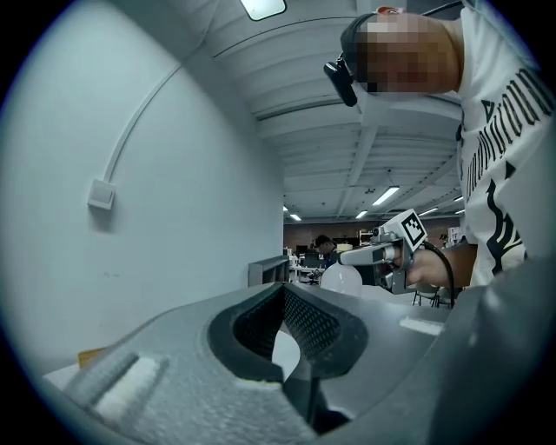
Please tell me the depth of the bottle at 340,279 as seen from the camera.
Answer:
Around 20.2cm.
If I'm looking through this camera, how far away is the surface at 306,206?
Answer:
Around 426.3cm.
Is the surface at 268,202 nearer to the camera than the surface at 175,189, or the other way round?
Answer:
The surface at 175,189.
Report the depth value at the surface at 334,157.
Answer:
Around 195.0cm.
